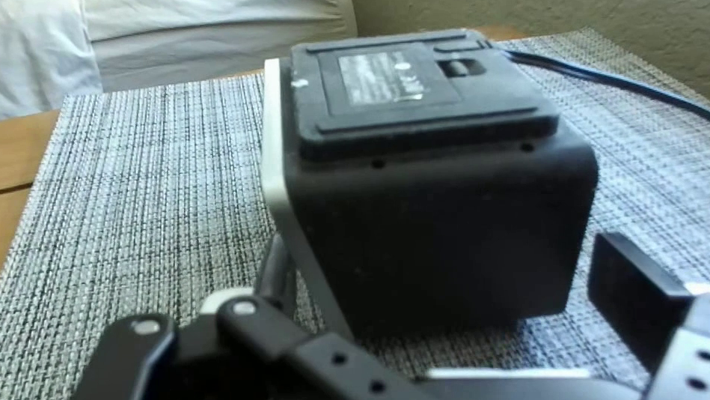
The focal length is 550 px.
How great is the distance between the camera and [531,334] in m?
0.167

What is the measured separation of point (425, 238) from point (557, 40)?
26.6 cm

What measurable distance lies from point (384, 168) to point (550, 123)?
0.039 metres

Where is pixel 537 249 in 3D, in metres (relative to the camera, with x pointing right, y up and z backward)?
(0.045, -0.012, -0.138)

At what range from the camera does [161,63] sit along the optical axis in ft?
1.747

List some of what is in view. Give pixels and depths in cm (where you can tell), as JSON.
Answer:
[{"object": "grey woven mat", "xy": [112, 175], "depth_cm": 23.9}, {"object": "black cable", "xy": [652, 92]}, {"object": "printed label", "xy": [383, 79]}]

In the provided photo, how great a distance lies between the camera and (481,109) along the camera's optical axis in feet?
0.425

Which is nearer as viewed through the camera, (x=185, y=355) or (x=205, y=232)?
(x=185, y=355)

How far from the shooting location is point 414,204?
12.7 cm

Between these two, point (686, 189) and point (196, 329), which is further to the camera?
point (686, 189)

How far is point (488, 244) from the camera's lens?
0.445 feet

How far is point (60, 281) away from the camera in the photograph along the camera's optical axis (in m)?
0.191

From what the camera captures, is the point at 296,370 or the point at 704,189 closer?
the point at 296,370

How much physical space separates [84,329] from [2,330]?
0.089 ft

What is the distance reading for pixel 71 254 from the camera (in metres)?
0.201

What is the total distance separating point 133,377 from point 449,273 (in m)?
0.079

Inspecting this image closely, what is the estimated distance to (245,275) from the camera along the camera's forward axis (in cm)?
18.9

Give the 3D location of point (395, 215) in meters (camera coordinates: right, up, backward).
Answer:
(0.009, -0.004, -0.128)
